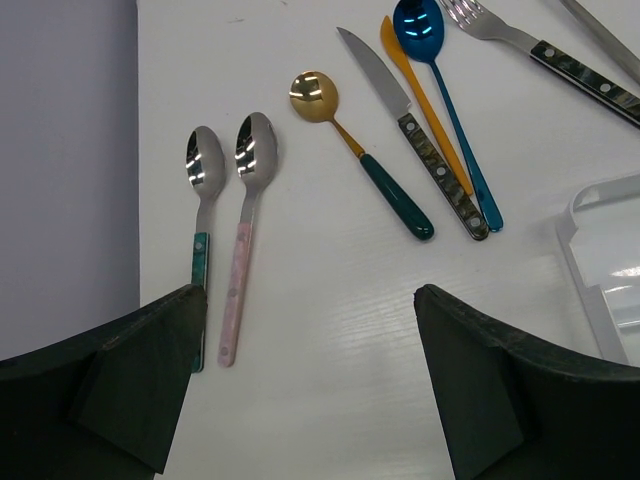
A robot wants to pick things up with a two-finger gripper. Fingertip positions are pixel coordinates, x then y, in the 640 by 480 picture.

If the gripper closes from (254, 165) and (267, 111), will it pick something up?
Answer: No

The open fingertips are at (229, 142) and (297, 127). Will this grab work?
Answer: Yes

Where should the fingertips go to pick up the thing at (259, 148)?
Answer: [[234, 160], [291, 149]]

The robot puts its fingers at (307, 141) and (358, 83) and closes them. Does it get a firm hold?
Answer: No

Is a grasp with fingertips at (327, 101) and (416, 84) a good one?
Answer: No

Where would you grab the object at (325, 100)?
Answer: [[285, 118], [346, 80]]

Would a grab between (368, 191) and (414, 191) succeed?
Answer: No

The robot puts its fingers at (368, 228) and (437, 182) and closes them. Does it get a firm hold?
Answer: No

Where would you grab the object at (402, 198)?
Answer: [[372, 205], [410, 176]]

